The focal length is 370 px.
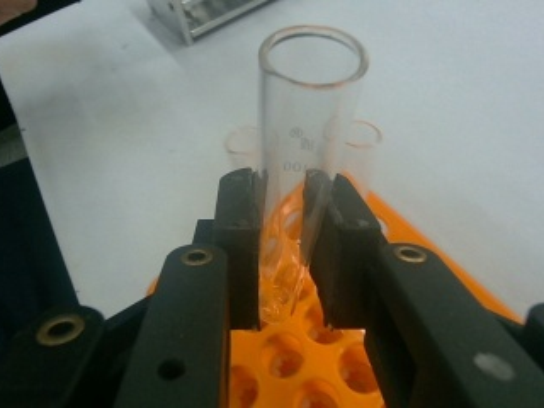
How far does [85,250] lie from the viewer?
0.249 m

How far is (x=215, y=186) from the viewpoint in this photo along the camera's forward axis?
0.267m

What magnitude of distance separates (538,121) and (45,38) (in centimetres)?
50.4

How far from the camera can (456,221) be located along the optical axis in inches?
9.02

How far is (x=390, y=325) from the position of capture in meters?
0.072

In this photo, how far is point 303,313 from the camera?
15.9 cm

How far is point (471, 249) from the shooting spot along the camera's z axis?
8.58 inches

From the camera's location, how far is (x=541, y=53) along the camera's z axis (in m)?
0.306

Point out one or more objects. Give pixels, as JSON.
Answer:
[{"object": "clear glass test tube", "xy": [305, 160]}]

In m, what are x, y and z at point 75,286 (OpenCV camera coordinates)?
(-0.128, 0.054, 0.234)

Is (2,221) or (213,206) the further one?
(2,221)

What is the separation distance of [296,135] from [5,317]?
0.324 meters

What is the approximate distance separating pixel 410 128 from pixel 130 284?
0.225m

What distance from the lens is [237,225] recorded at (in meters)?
0.079

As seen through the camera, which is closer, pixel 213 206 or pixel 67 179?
pixel 213 206

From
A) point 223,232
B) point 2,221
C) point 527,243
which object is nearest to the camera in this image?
point 223,232

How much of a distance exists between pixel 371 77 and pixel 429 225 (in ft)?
0.483

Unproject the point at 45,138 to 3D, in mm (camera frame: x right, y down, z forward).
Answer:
(-205, -59, 323)
